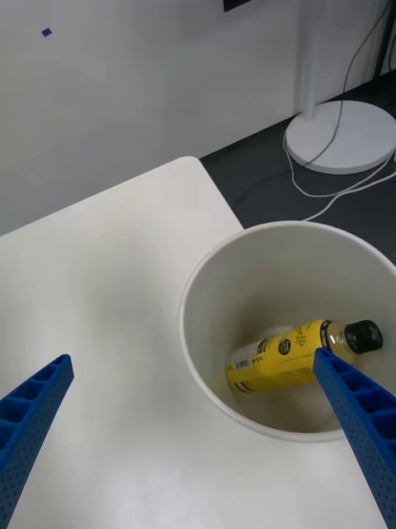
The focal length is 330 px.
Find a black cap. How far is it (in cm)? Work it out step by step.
Location: (366, 335)
Edge pixels: (347, 341), (380, 332)
Span in the image = √((380 − 347)² + (341 − 332)²) = 34 px
Real span ≈ 3.2 cm
Distance from the camera = focal length × real span ÷ span in the image = 330 × 3.2 ÷ 34 = 31.1 cm
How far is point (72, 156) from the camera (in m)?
1.576
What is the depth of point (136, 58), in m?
1.365
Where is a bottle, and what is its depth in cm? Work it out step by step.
Location: (293, 357)
Edge pixels: (293, 328), (313, 380)
Span in the image = √((313 − 293)² + (380 − 328)²) = 56 px
Real span ≈ 6.1 cm
Distance from the camera = focal length × real span ÷ span in the image = 330 × 6.1 ÷ 56 = 35.9 cm
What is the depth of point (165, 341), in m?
0.551
